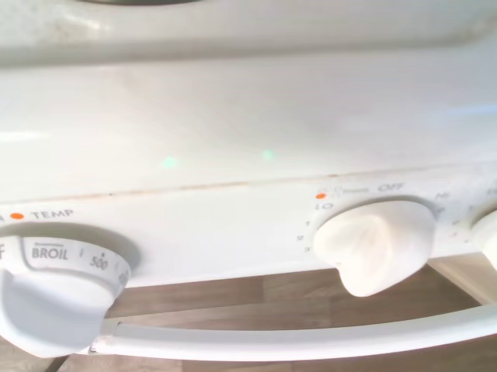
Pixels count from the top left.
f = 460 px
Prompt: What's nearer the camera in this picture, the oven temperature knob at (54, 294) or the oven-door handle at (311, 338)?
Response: That's the oven temperature knob.

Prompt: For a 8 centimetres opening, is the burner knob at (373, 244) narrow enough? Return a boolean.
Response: true

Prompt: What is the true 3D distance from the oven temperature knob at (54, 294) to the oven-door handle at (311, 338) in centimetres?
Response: 16.3 centimetres or so.

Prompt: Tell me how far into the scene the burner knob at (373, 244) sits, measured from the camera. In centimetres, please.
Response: Its depth is about 17.6 centimetres.

